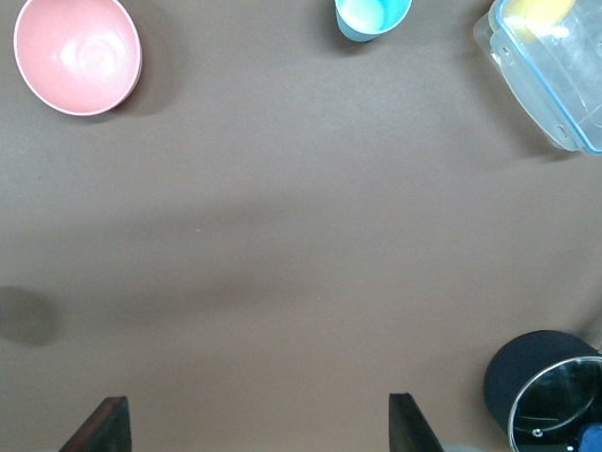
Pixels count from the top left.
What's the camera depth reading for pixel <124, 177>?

21.6 inches

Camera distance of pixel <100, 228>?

22.0 inches

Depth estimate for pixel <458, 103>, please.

21.1 inches

